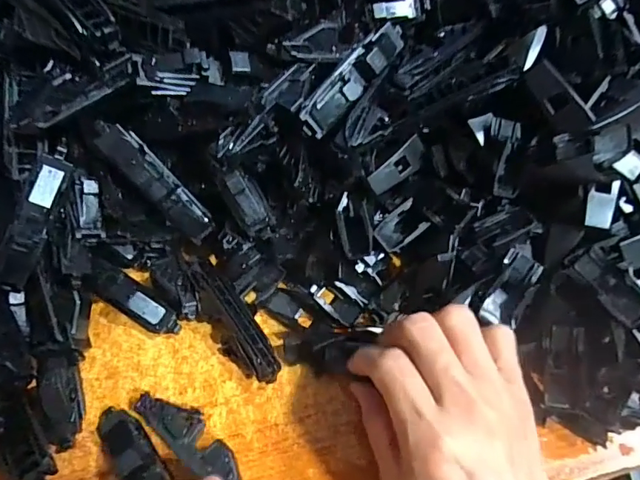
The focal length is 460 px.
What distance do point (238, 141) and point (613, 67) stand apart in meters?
0.20

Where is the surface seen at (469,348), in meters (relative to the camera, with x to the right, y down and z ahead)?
(0.064, 0.047, 0.199)

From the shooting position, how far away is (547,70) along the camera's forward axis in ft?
0.79

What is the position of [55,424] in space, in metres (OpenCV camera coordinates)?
(-0.136, 0.094, 0.236)

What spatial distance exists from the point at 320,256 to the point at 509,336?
0.364ft

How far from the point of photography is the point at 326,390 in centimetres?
25.3

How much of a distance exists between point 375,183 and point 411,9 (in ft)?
0.33

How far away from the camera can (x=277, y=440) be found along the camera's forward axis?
242 millimetres

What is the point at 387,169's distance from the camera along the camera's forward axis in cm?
25.8

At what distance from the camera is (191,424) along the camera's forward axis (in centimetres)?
23.5

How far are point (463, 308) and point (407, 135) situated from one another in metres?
0.11

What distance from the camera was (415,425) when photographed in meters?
0.18

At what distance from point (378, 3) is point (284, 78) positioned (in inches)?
2.83

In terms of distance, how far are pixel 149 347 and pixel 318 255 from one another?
11.1 centimetres

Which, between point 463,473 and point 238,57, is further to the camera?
point 238,57

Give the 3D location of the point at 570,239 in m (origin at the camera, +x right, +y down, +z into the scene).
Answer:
(0.131, 0.000, 0.241)

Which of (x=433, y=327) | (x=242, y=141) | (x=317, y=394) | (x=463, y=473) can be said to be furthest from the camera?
(x=317, y=394)

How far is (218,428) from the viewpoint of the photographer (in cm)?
24.5

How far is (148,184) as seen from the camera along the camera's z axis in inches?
9.34

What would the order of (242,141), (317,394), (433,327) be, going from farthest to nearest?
(317,394)
(242,141)
(433,327)

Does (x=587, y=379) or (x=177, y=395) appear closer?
(x=587, y=379)

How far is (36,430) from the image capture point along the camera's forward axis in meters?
0.23

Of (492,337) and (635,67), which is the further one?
(635,67)
